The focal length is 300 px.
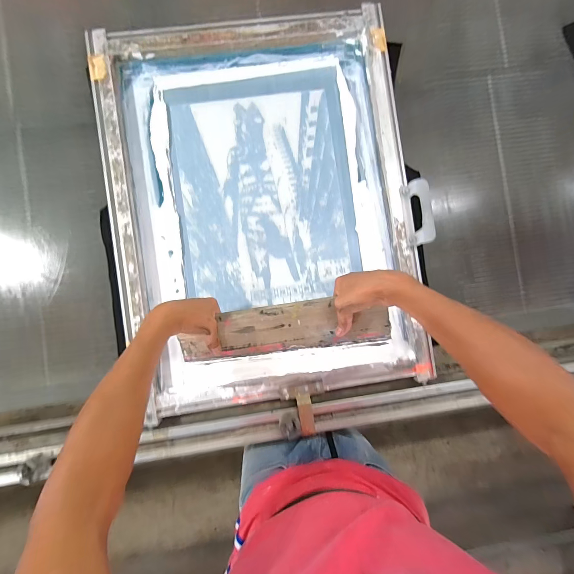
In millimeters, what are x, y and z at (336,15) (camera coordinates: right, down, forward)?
(96, -523, 586)

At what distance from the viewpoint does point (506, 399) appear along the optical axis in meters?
0.318

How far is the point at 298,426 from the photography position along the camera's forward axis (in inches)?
21.43

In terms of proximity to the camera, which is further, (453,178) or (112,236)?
(453,178)

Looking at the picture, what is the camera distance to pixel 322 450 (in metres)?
0.616

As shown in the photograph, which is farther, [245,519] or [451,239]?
[451,239]

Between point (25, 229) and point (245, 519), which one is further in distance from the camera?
point (25, 229)

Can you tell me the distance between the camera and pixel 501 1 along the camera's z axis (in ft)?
2.028

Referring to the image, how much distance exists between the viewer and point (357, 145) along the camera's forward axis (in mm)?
607

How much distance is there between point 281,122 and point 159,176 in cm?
26.2

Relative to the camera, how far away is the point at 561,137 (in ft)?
2.040

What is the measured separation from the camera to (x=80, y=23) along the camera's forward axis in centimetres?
60.1

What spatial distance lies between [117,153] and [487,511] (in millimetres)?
1816

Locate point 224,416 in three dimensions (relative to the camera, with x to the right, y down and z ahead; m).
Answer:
(-0.121, 0.250, 0.587)

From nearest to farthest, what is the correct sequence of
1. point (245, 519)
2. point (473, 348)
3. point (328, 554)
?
point (328, 554), point (473, 348), point (245, 519)

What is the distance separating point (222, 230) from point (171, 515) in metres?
1.263

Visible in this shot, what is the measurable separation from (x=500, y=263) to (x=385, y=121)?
36.5 centimetres

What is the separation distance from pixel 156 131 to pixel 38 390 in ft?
1.758

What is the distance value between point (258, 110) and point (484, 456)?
61.79 inches

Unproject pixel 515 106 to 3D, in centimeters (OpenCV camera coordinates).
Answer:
(46.6, -36.8, 62.1)

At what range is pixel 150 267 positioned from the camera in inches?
22.97

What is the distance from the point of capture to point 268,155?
601 mm

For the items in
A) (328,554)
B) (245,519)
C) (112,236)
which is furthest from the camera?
(112,236)
